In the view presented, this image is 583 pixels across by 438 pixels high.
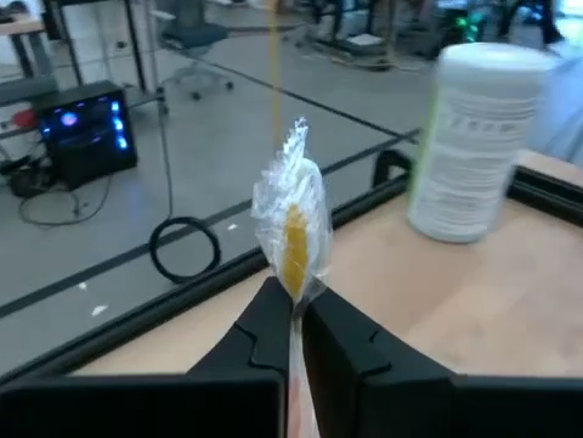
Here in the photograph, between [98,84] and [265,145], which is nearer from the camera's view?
[98,84]

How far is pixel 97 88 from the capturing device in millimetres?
2178

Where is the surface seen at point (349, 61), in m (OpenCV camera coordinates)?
(0.617, -1.710, 4.354)

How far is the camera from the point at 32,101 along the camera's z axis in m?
2.029

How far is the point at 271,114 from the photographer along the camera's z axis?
3.129 m

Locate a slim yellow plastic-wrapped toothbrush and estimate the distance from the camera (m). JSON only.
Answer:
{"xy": [293, 231], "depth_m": 0.097}

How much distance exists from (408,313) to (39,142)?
8.441 feet

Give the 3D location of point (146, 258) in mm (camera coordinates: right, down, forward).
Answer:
(-654, 177, 1717)

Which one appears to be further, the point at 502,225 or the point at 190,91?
the point at 190,91

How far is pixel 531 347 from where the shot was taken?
0.385 m

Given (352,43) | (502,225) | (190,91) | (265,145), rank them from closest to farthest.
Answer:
(502,225), (265,145), (190,91), (352,43)

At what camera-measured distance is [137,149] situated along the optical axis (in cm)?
261.3

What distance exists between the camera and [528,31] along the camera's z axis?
4620 mm

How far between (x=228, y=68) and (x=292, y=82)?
82.0 centimetres

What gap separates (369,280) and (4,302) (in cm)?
163.5

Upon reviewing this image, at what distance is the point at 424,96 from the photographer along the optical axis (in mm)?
3503

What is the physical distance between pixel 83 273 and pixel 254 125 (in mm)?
1725

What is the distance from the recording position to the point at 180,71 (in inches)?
146.60
